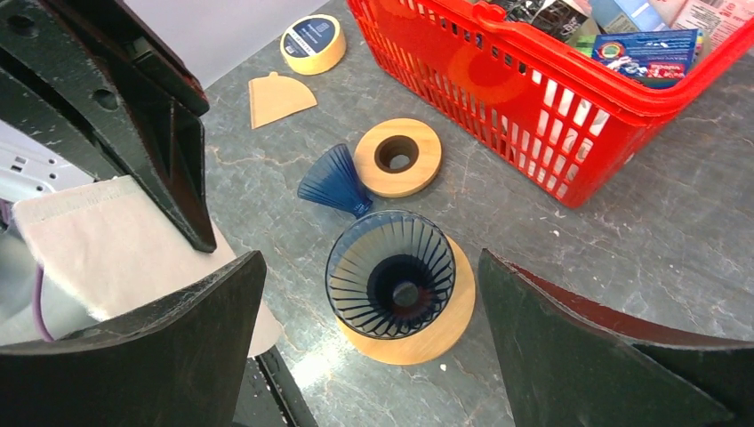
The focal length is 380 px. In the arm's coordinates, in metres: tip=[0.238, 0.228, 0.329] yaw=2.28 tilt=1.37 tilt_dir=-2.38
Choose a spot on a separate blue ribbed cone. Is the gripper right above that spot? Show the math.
Separate blue ribbed cone: pixel (331, 187)
Going straight down, the gripper lands at: (417, 328)
Offset right in the picture ≈ -0.112 m
Offset up in the picture ≈ 0.200 m
Picture right, in the arm's axes = (cos(yaw), sin(yaw)) = (cos(2.28), sin(2.28)) = (-0.651, 0.759)
Picture up, in the arm's axes = (-sin(yaw), cos(yaw)) = (-0.759, -0.651)
Move = offset right * picture right + offset up * picture up = -0.112 * (-0.651, 0.759) + 0.200 * (-0.759, -0.651) = (-0.079, -0.215) m
Target = tip + move = (0.238, 0.228) + (-0.079, -0.215) = (0.159, 0.013) m
Length of the move = sqrt((-0.079)^2 + (-0.215)^2) = 0.229 m
Lined up (within 0.02 m)? 0.229 >= 0.02, so no
